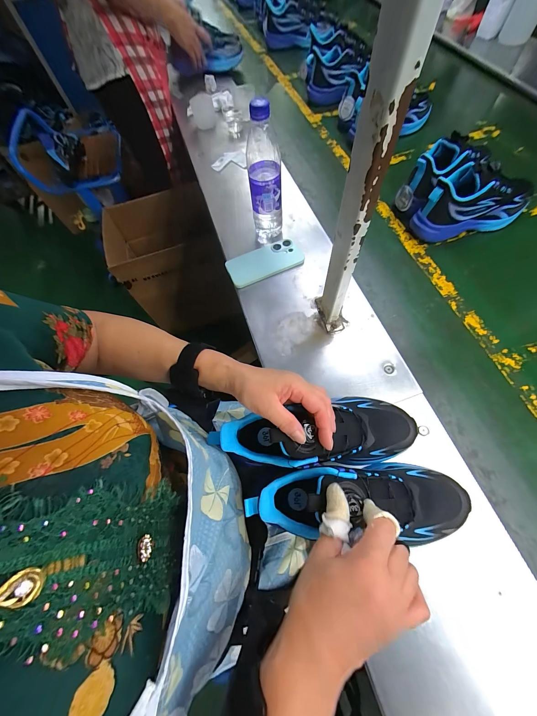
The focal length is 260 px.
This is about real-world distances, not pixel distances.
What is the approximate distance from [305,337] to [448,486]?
29.9 cm

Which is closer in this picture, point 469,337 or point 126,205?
point 469,337

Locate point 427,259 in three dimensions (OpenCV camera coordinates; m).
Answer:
(0.340, -0.211, 0.546)

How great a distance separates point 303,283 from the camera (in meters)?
0.527

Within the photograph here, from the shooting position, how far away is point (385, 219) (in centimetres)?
60.6

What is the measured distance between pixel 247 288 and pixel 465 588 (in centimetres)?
56.2

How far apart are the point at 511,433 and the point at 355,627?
39.5 centimetres

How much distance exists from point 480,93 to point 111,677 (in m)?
1.557

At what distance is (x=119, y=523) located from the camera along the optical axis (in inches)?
5.61

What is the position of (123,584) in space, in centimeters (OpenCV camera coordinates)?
(-7.5, 11.7, 13.2)

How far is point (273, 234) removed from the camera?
0.589m

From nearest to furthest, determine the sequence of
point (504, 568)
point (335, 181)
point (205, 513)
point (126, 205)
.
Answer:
point (205, 513) → point (504, 568) → point (335, 181) → point (126, 205)

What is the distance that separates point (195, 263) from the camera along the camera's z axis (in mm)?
918

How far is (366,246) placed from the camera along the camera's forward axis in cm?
54.7

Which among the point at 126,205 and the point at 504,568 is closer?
the point at 504,568

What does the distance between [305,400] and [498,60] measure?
4.816 ft

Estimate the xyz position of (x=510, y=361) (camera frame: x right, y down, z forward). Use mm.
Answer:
(422, 7, 445)

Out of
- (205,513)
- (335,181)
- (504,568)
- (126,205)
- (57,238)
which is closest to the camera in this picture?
(205,513)

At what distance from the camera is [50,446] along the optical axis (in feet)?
0.454

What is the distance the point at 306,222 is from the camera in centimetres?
60.5

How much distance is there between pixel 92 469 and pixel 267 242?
1.806ft

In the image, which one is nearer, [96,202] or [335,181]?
[335,181]

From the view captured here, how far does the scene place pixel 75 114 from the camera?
3.962ft
